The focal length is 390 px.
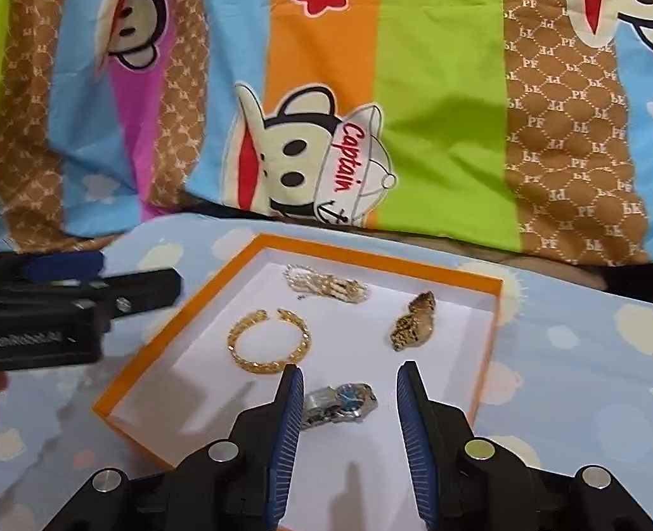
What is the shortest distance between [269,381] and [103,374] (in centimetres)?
14.5

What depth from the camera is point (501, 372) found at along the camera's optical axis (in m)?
0.230

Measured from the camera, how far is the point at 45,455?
0.210m

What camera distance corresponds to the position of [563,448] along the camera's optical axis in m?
0.178

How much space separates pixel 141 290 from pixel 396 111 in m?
0.343

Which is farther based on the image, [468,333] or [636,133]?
[636,133]

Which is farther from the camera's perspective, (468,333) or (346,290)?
(346,290)

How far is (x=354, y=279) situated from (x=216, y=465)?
0.839 feet

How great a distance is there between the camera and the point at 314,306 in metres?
0.305

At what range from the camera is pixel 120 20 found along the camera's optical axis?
0.501 m

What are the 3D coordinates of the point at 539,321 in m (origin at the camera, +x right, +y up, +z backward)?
(0.157, -0.041, -0.259)

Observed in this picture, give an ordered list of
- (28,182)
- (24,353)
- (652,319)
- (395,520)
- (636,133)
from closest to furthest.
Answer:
(24,353) < (395,520) < (652,319) < (636,133) < (28,182)

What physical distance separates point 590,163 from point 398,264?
0.243 meters

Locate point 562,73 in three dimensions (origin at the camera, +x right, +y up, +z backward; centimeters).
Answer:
(25.2, 21.4, -33.4)

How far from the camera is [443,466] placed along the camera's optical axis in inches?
2.66

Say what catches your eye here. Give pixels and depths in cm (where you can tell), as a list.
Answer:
- gold bangle (270, 340)
- striped cartoon-monkey quilt (411, 44): 38.7 cm
- orange-rimmed white box (170, 342): 26.4 cm
- dark gold chain (413, 330)
- pearl bracelet (326, 285)

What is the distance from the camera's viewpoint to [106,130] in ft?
1.770

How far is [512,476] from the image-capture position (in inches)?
2.35
